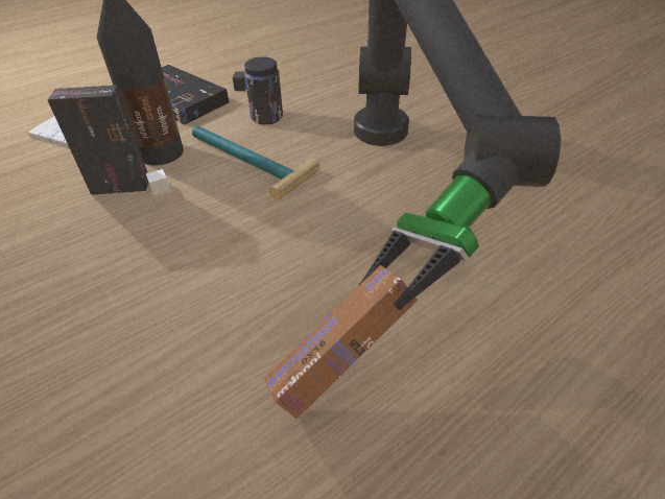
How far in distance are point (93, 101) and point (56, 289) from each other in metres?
0.29

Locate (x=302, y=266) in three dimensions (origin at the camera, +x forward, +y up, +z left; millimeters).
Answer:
(729, -26, 46)

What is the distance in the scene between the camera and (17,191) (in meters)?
0.88

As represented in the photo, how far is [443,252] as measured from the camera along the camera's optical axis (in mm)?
536

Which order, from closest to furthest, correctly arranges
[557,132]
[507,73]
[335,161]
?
[557,132] < [335,161] < [507,73]

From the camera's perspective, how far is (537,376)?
0.59 m

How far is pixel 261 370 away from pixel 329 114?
2.131ft

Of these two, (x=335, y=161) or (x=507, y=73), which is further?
(x=507, y=73)

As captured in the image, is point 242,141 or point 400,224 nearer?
point 400,224

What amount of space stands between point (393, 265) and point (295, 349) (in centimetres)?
24.1

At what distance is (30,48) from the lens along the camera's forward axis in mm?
1359

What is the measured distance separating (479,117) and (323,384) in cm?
36.4

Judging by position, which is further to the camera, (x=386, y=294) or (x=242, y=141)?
(x=242, y=141)

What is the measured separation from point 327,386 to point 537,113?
2.709 ft

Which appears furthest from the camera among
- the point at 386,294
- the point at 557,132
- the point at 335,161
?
the point at 335,161

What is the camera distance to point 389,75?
875 mm

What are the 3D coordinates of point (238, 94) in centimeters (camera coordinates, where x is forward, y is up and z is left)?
(113.7, 36.8, 22.3)

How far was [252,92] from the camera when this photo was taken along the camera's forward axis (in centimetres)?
98.2

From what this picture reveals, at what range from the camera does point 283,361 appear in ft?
1.79

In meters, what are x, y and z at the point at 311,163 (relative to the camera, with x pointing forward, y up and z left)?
(0.881, 0.158, 0.038)

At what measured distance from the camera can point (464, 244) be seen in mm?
520

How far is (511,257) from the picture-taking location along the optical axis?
73.6 cm

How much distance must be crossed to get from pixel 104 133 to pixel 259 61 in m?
0.35
